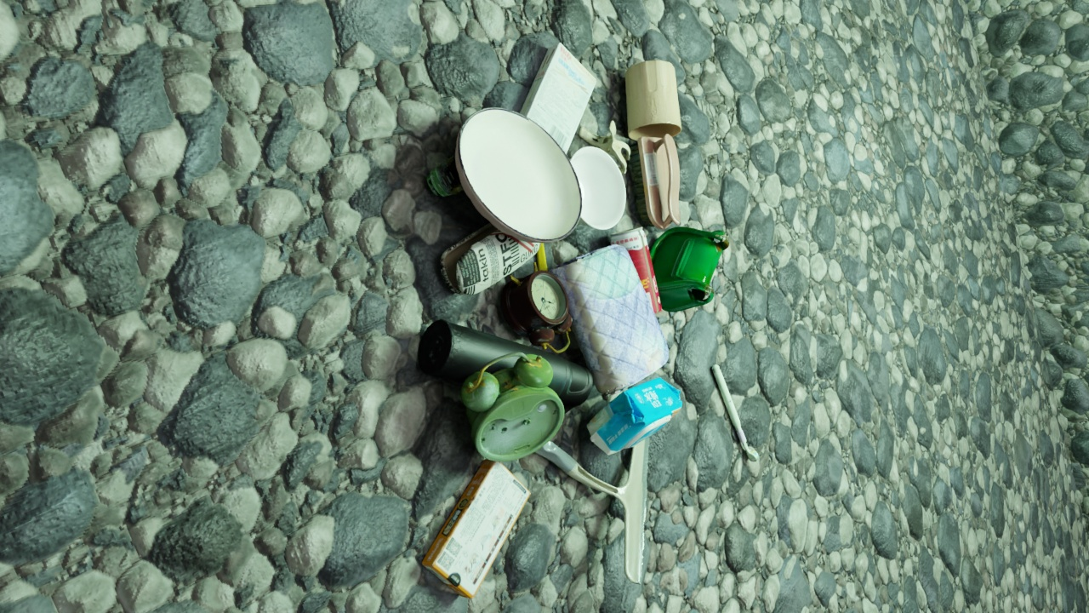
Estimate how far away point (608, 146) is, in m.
1.17
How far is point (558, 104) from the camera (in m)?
1.11
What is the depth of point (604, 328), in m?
1.06
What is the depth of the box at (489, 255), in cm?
101.1
